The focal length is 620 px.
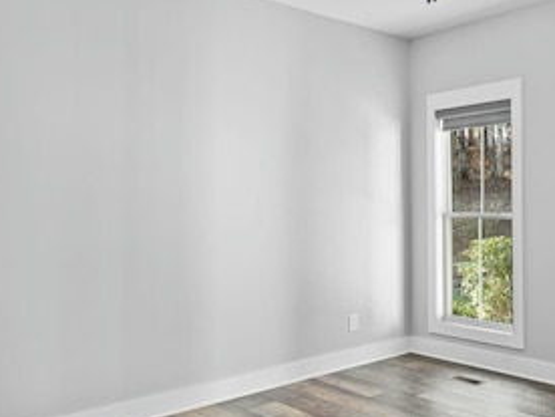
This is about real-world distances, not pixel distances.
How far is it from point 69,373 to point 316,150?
6.87 ft

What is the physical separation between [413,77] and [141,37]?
2.22m

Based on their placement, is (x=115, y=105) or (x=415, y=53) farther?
(x=415, y=53)

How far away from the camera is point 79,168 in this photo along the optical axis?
12.1 feet

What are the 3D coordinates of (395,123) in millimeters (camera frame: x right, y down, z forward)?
(961, -689, 5001)

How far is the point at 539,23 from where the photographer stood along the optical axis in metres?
3.99

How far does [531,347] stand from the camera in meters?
4.06

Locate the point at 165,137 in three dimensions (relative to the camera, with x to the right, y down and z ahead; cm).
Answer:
(-62, -42, 395)

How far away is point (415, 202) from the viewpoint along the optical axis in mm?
5046

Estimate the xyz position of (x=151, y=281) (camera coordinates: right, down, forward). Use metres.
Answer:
(-0.69, 0.42, 3.89)

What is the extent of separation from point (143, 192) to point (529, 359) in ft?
8.96

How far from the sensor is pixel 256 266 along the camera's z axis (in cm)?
428

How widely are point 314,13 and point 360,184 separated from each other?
129 cm

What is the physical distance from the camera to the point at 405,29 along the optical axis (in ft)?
15.7

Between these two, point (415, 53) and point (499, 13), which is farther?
point (415, 53)

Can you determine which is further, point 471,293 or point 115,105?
point 471,293

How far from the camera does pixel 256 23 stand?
4287 millimetres

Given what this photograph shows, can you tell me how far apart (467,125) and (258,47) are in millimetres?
1670

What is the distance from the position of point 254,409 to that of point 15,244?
158 centimetres

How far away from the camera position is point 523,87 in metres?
4.11

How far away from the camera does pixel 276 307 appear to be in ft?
14.3
